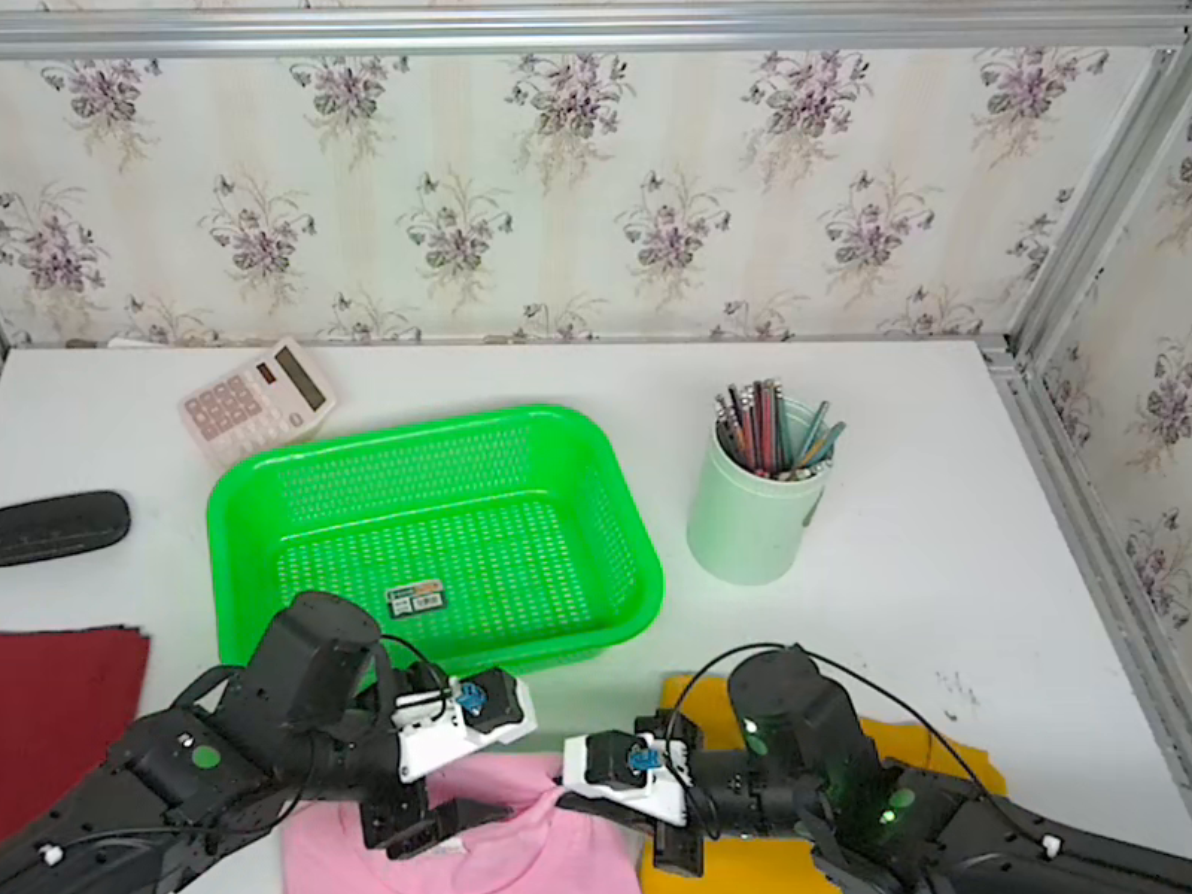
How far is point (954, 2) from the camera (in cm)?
98.0
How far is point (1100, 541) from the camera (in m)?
1.113
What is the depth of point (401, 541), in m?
1.059
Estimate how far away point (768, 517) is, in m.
0.980
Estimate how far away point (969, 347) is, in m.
1.246
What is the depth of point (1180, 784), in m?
0.926
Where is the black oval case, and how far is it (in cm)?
(48, 525), 103.7 cm
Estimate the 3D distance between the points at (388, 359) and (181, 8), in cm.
42.4
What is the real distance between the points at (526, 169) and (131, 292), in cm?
46.4
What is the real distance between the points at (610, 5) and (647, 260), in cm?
29.4
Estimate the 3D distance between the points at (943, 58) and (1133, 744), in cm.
63.6
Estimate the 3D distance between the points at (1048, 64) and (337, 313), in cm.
76.1
